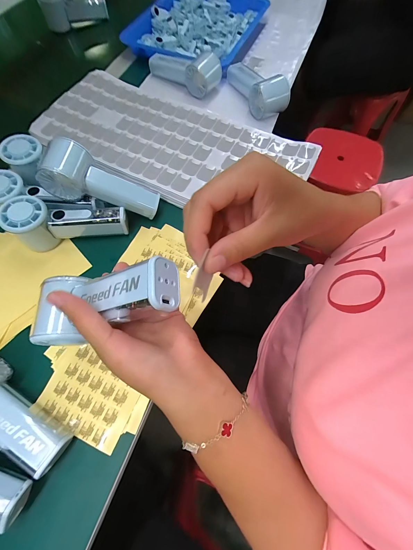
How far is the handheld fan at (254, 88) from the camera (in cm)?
46.5
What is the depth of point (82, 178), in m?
0.307
